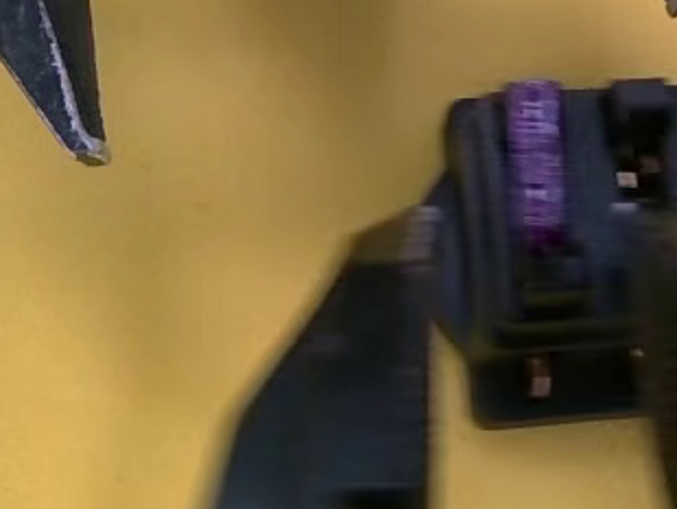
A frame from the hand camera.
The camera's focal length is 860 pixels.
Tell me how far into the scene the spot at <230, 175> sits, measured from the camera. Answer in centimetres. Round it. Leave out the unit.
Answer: 15
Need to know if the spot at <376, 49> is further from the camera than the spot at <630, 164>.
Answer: yes
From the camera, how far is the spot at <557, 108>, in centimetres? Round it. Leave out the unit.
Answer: 13
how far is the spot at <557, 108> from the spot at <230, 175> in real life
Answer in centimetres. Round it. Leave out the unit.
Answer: 5
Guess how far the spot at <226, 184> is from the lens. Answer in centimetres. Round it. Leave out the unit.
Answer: 15
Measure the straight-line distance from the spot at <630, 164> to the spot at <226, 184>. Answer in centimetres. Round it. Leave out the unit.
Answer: 7
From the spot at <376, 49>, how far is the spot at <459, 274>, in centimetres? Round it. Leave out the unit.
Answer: 5
